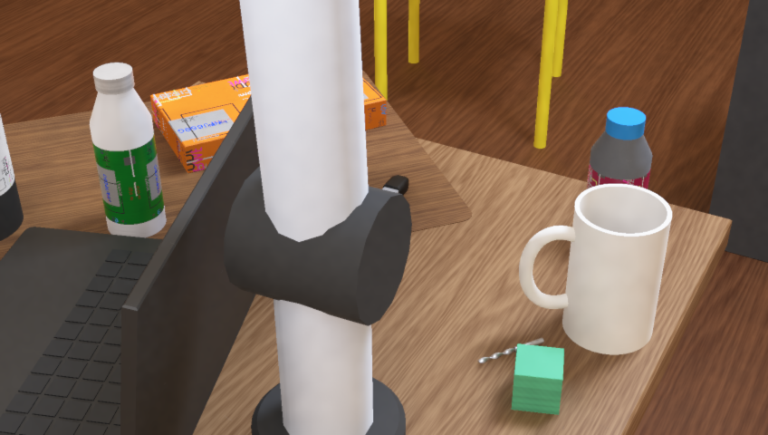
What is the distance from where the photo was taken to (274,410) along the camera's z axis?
0.69 meters

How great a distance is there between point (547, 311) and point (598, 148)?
141 mm

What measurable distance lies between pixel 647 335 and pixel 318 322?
29.2cm

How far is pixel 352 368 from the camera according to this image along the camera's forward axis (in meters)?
0.63

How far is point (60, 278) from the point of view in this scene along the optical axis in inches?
33.21

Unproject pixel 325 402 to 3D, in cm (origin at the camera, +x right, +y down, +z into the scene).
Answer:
(-3.4, 10.9, 64.0)

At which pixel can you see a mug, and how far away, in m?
[608,267], 0.744 m

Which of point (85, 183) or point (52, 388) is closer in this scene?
point (52, 388)

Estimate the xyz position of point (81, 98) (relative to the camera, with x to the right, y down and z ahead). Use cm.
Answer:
(-76.5, -30.2, 275.5)

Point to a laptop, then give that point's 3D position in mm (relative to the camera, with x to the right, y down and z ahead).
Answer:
(160,315), at (-115, 51, 562)

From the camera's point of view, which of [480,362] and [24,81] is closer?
[480,362]

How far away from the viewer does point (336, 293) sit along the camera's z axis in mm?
573

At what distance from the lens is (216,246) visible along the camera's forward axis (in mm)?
661

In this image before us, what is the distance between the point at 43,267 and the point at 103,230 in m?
0.08

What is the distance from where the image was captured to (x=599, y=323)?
2.532ft

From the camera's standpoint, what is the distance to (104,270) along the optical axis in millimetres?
850

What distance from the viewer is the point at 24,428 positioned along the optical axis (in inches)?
27.85

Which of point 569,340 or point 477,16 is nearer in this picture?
point 569,340

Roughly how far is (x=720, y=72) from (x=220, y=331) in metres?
2.38
